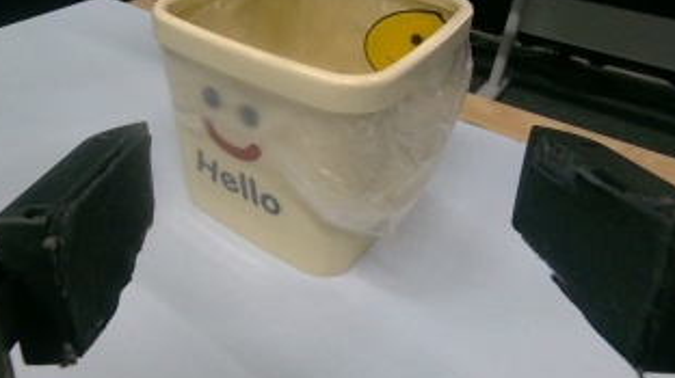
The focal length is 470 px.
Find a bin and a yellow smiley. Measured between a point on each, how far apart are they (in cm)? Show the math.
Bin: pixel (316, 102), depth ~ 21.8 cm
Yellow smiley: pixel (403, 27), depth ~ 33.6 cm
Difference across the image ~ 9.3 cm
Depth difference = 33.6 - 21.8 = 11.8 cm
Distance = sqrt(difference across the image**2 + depth difference**2) = sqrt(9.3**2 + 11.8**2) = 15.0 cm
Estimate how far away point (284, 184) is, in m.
0.266
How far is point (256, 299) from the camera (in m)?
0.285
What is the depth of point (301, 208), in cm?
26.9
